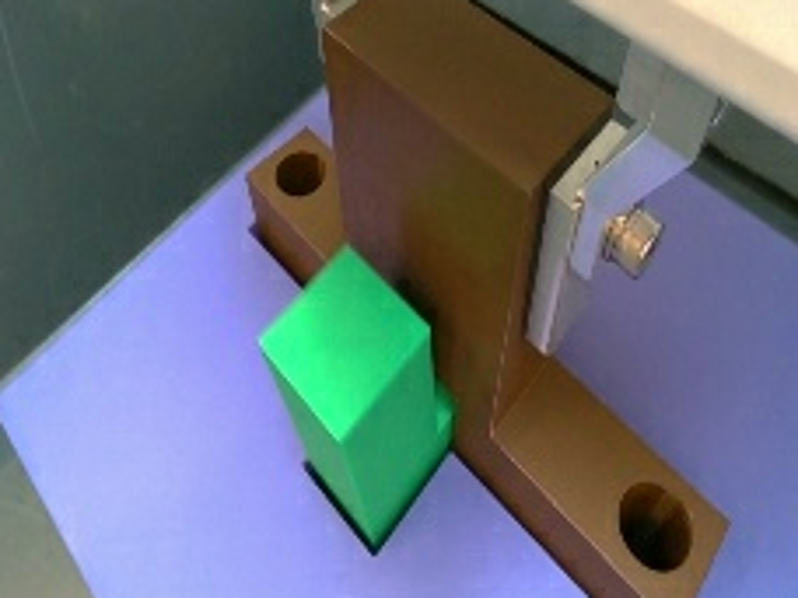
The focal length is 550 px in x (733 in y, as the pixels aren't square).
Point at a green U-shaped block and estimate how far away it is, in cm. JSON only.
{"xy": [351, 365], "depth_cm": 12.8}
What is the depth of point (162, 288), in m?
0.208
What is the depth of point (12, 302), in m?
0.250
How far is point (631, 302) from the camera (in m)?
0.196
